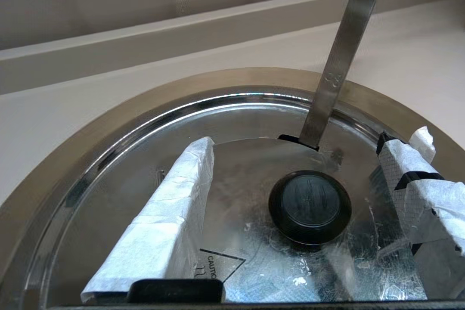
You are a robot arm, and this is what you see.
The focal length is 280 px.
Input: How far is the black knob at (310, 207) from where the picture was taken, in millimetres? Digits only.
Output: 149
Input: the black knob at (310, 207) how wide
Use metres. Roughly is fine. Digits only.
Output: 0.04
